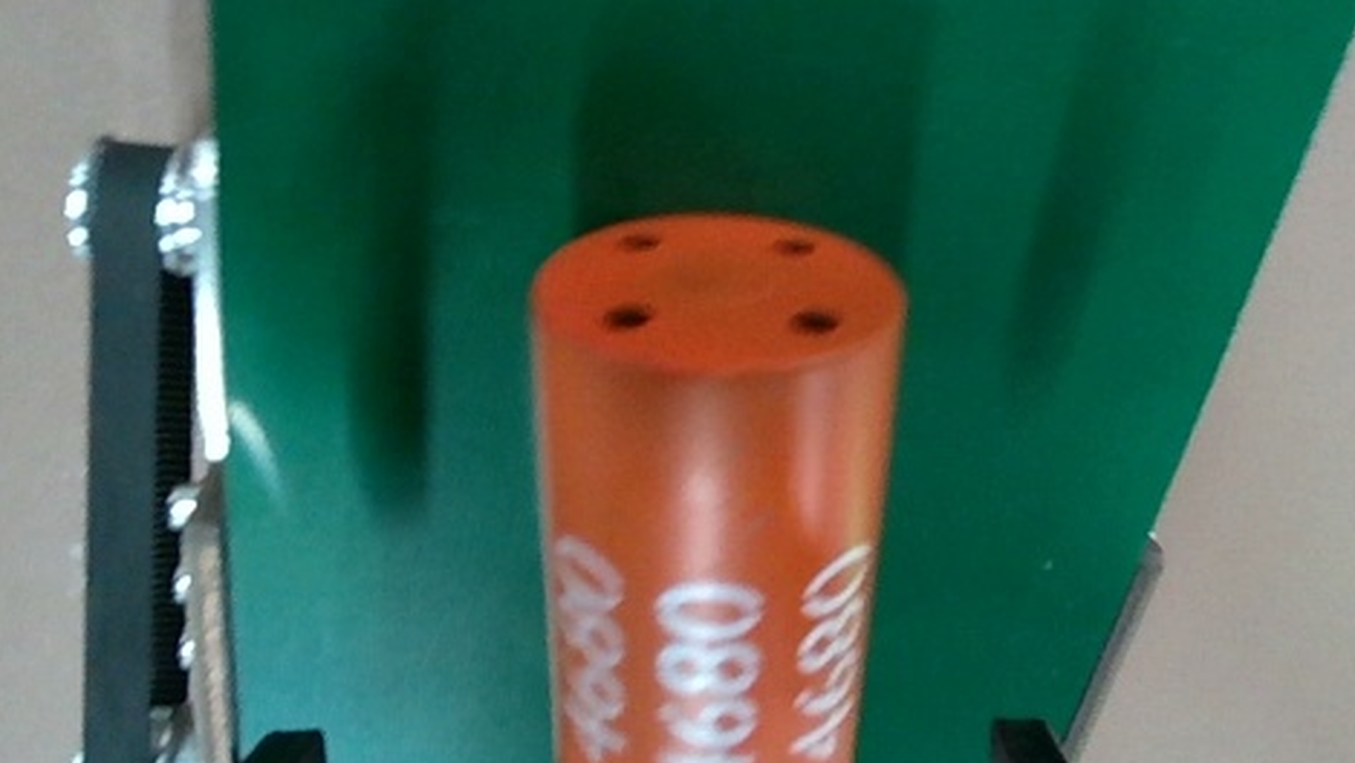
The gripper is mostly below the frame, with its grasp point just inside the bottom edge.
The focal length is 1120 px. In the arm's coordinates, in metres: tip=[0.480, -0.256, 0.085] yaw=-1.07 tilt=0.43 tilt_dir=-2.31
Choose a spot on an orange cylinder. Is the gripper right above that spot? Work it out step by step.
Orange cylinder: at (717, 351)
Where the gripper would land: (651, 631)
Offset right in the picture ~ 0.009 m
Offset up in the picture ~ 0.075 m
Picture right, in the arm's axes = (cos(yaw), sin(yaw)) = (cos(-1.07), sin(-1.07)) = (0.480, -0.877)
Picture up, in the arm's axes = (-sin(yaw), cos(yaw)) = (0.877, 0.480)
Move = offset right * picture right + offset up * picture up = 0.009 * (0.480, -0.877) + 0.075 * (0.877, 0.480) = (0.070, 0.028) m
Target = tip + move = (0.480, -0.256) + (0.070, 0.028) = (0.550, -0.228) m
Length of the move = sqrt(0.070**2 + 0.028**2) = 0.075 m
Lined up (within 0.02 m)? 0.075 >= 0.02, so no
